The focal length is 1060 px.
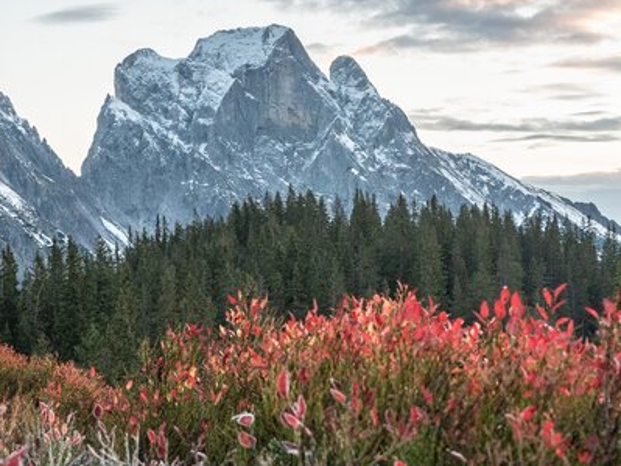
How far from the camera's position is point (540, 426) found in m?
4.47

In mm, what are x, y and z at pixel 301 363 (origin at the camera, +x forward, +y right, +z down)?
(5914, -62, 742)

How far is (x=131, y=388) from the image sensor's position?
713 centimetres

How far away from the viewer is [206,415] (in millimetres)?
6190

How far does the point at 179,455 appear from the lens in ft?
20.9

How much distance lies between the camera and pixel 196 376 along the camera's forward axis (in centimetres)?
664

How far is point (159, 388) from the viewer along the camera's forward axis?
6990mm

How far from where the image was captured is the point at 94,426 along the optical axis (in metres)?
8.38

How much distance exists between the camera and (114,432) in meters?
6.60

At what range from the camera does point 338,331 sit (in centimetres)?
628

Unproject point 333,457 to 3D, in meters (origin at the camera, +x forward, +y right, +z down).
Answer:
(4.48, 0.09, 0.96)

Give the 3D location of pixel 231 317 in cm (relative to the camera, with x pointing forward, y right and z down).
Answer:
(732, -56, 60)
